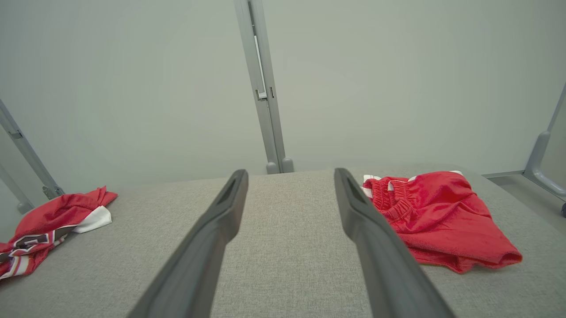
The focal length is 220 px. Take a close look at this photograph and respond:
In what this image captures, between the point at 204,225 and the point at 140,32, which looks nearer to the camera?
the point at 204,225

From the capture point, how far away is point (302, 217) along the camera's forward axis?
33.2 cm

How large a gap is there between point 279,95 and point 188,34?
0.314 meters

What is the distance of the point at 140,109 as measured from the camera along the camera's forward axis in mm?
724

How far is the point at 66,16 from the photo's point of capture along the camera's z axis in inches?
23.69

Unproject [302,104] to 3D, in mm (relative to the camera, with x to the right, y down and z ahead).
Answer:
(63, -175, 704)

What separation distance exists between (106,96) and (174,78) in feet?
0.834

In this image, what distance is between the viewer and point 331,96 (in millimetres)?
689

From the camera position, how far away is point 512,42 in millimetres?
591

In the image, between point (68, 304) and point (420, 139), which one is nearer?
point (68, 304)

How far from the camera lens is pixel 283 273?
0.830ft

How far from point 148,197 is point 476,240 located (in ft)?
1.771

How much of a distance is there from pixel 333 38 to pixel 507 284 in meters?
0.628

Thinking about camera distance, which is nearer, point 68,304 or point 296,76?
point 68,304

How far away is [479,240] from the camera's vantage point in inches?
8.68

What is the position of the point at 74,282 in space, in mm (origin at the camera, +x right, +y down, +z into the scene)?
(-282, 169, 277)

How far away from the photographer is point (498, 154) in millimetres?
751

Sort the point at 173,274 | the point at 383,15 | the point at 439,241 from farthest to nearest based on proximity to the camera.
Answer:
the point at 383,15 > the point at 439,241 > the point at 173,274

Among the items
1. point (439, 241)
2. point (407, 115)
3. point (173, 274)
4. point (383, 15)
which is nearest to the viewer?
point (173, 274)

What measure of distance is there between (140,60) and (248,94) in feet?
1.126

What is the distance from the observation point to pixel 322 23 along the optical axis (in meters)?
0.599

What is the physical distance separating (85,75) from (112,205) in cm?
52.1

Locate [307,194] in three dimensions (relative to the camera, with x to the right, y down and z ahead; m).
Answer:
(0.044, 0.066, 0.384)
